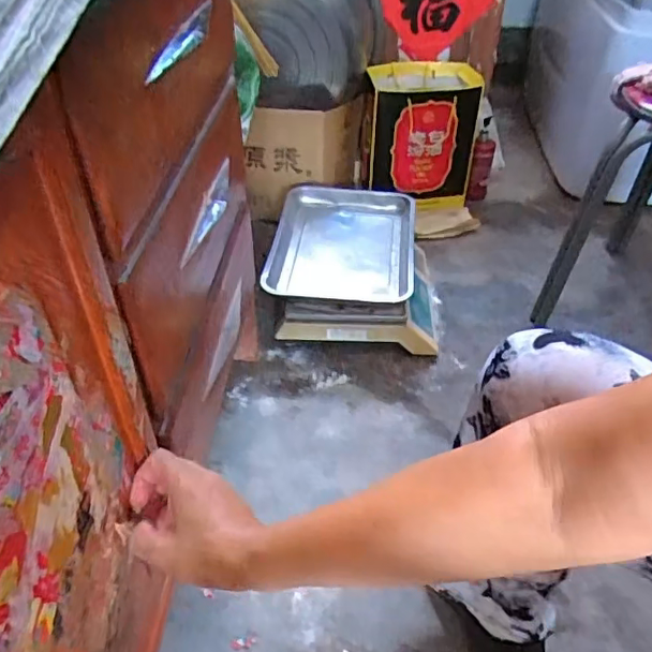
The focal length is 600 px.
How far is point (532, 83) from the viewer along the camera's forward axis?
5.744ft

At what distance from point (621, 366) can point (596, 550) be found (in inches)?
6.59

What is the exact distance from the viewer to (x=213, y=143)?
1.316 metres

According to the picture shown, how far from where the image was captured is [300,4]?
1.205 m

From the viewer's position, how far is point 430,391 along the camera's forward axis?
42.71 inches

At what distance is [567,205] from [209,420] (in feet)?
3.445

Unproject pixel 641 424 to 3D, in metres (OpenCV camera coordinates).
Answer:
(0.153, 0.047, 0.290)

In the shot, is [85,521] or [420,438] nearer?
[85,521]

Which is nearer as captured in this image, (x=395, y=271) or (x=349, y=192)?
(x=395, y=271)

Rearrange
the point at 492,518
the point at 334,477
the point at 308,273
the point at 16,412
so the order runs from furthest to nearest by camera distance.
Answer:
the point at 308,273
the point at 334,477
the point at 492,518
the point at 16,412

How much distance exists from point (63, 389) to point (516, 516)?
11.17 inches

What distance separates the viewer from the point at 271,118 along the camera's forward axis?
1.297 meters

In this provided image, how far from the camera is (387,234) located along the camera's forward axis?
1232 mm

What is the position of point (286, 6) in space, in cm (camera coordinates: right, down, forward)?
(-7.8, -63.2, 118.8)

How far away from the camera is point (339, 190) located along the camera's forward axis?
1314 mm

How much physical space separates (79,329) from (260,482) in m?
0.601

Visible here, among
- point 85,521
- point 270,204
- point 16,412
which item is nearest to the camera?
point 16,412

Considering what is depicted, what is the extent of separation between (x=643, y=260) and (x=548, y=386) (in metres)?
1.092

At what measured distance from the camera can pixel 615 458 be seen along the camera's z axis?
11.98 inches

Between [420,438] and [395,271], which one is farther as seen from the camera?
[395,271]

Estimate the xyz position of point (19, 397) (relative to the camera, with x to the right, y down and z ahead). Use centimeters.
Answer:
(-16.2, 3.8, 31.7)

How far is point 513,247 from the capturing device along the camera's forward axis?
1405 mm

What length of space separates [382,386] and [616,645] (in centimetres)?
51.6
